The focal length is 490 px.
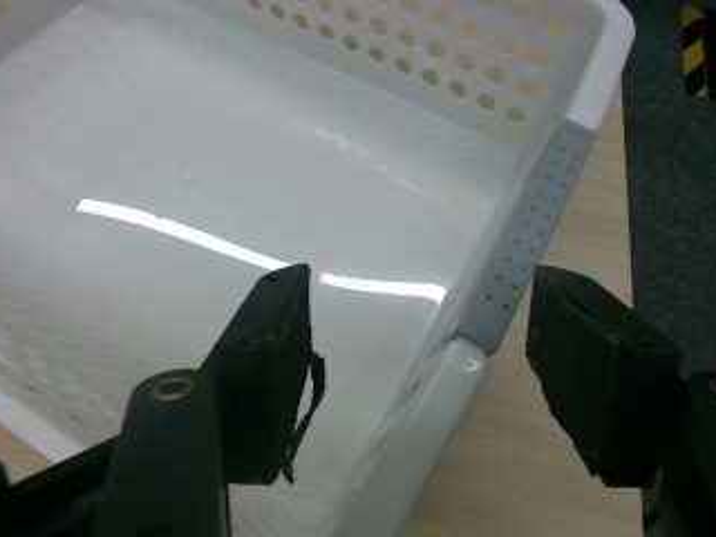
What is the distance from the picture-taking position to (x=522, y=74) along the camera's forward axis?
0.207 m

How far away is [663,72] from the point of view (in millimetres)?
1134

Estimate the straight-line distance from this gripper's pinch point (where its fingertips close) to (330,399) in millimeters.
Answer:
92

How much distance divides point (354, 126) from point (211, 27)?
110 mm

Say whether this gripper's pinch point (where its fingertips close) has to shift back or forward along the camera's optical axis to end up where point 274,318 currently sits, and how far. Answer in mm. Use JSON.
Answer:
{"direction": "back", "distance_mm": 34}

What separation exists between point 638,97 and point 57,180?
4.031 ft

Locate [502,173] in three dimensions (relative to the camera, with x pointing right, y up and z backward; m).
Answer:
(0.071, 0.046, -0.235)

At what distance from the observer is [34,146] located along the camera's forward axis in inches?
9.62

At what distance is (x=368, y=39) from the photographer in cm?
24.0

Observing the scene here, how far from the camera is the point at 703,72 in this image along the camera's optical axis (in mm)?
1118

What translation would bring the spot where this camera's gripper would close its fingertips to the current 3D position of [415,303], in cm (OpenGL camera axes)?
(1.1, -0.8, -9.4)

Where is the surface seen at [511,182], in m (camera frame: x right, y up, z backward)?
(0.073, 0.041, -0.230)

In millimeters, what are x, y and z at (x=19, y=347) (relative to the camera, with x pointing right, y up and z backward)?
(-127, -30, -186)

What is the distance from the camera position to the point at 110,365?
7.69 inches

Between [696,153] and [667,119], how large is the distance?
10.3 cm

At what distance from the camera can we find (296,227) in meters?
0.223

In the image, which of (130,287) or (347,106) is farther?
(347,106)

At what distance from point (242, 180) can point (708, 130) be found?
1.205m

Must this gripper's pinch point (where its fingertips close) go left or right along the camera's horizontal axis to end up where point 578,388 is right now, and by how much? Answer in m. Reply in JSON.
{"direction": "right", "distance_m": 0.022}

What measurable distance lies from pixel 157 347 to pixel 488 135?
18.0cm

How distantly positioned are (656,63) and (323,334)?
131.6cm

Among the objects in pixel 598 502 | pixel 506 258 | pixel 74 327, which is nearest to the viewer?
pixel 506 258

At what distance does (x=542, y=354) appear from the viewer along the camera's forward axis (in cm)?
8.9

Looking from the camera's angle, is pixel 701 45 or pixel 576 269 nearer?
pixel 576 269

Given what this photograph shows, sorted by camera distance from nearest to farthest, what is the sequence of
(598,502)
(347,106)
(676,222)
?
1. (598,502)
2. (347,106)
3. (676,222)

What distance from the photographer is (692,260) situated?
91.0 cm
